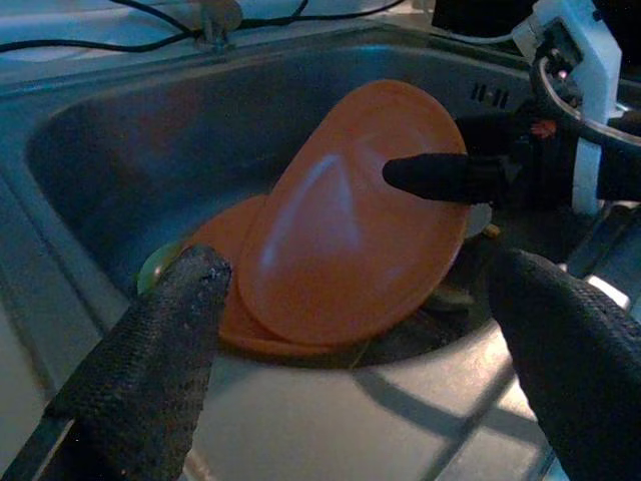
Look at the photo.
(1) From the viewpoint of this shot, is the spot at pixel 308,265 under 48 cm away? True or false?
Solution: True.
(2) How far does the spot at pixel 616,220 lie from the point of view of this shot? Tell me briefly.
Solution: I'd say 23.0 cm.
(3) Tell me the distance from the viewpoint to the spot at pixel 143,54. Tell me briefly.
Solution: Around 40.7 cm.
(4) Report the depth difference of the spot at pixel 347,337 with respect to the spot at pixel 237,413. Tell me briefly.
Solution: 10.0 cm more distance.
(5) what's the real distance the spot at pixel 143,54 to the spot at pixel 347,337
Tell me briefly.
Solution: I'd say 35.3 cm.
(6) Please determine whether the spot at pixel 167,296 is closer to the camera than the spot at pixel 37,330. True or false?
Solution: True.
